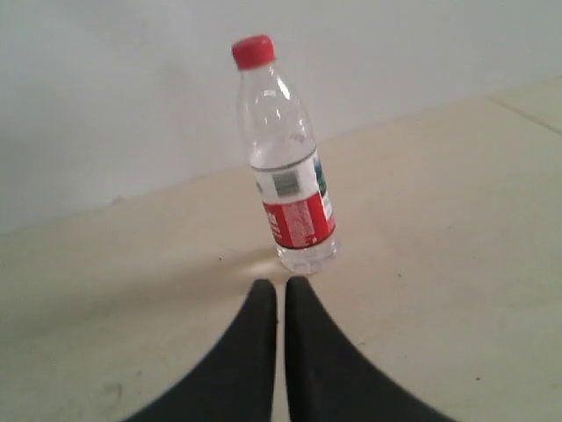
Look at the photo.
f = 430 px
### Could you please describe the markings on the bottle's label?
The label has a large red area with white markings on it, and a paler whitish band above.

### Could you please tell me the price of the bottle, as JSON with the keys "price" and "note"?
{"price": null, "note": "I'm sorry, but the price can't be told from this photo."}

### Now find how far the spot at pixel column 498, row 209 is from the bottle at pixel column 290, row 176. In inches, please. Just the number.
8.9

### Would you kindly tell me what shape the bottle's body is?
The bottle's body is roughly cylindrical, tapering towards a narrow neck at the top.

